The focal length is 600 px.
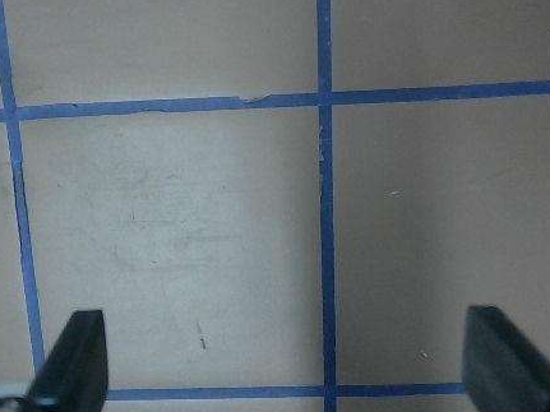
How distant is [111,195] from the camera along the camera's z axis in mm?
457

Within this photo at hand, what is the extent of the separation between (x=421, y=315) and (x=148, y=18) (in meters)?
0.309

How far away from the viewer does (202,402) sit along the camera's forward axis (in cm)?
49.9

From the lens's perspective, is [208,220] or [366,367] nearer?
[208,220]

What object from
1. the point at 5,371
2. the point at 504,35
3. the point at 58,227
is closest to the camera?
the point at 504,35

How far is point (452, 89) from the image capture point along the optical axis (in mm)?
439

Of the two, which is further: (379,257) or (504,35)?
(379,257)

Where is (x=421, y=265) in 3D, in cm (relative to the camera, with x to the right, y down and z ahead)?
(11.3, 4.6, 47.1)

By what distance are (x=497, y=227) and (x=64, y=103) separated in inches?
13.41

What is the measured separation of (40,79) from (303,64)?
197 mm

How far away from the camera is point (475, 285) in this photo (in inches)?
18.71

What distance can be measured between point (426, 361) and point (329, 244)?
0.411ft

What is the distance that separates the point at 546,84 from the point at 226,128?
0.234 meters

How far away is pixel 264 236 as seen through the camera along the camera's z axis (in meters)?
0.465

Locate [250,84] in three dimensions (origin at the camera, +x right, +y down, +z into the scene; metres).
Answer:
(-0.018, -0.090, 0.437)

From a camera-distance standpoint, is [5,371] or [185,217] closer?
[185,217]

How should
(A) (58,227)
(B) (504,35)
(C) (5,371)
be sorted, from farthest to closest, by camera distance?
(C) (5,371)
(A) (58,227)
(B) (504,35)

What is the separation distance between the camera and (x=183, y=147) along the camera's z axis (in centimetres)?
44.8

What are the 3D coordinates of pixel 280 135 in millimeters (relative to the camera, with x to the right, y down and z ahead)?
(4, -53, 447)

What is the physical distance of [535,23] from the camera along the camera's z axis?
42.9 centimetres

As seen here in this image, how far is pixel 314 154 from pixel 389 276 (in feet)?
0.369

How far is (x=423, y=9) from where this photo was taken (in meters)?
0.426

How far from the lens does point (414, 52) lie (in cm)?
43.3
